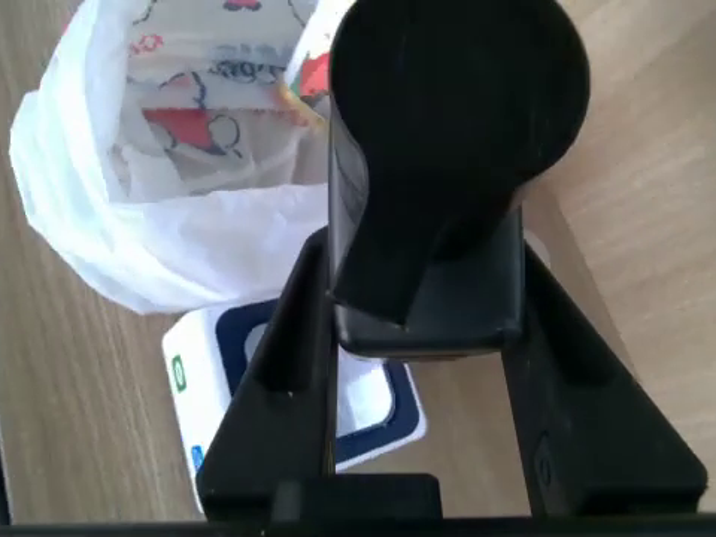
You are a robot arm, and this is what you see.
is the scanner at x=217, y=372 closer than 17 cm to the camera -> no
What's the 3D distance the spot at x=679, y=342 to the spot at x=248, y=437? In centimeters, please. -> Around 46.8 cm.
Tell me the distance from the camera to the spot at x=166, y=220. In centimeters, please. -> Looks like 21.2 cm.
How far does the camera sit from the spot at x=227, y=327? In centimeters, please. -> The spot at x=227, y=327 sits about 23.6 cm away.
